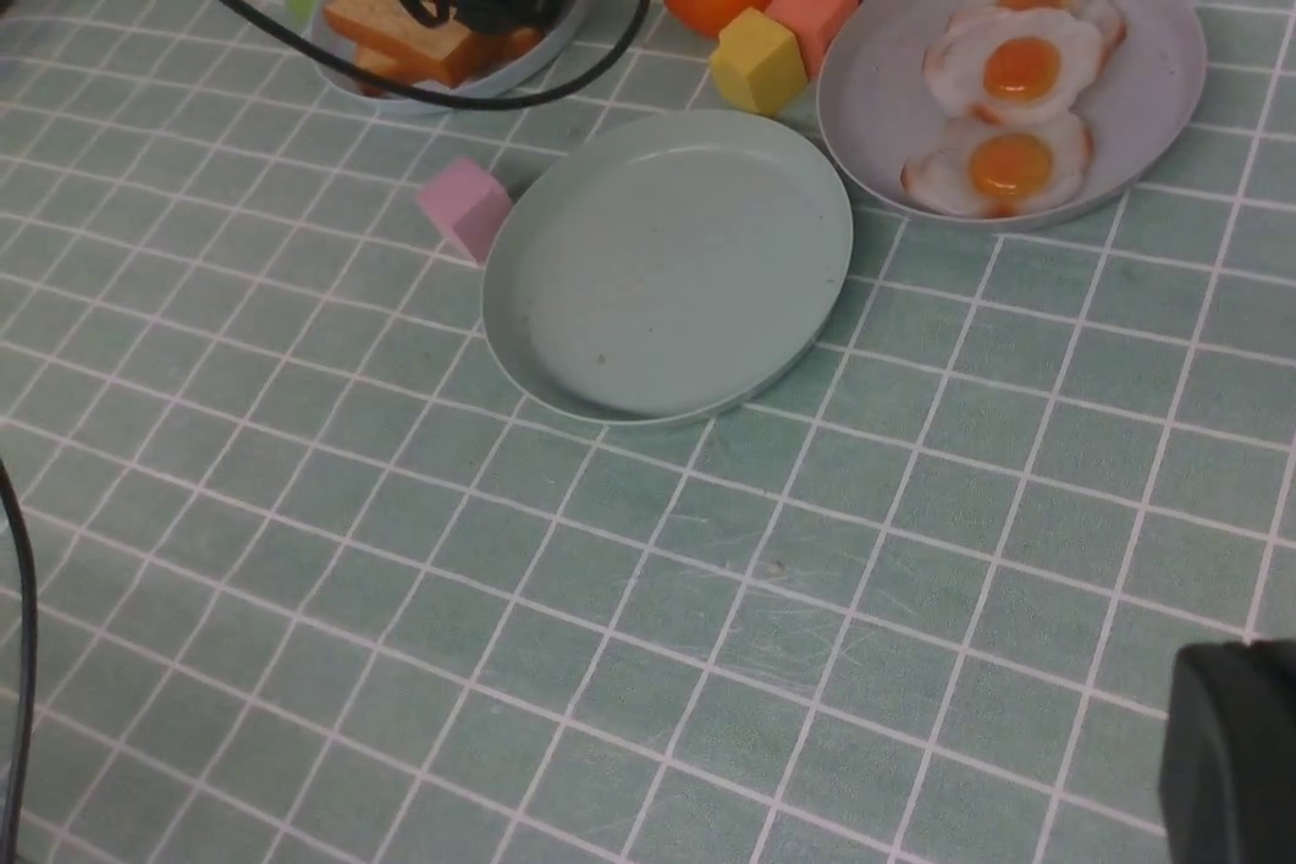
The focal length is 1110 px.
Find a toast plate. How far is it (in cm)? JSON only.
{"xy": [665, 273], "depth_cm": 56.2}
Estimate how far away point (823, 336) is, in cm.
52.7
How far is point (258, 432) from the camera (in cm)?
57.9
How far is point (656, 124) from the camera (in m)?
0.593
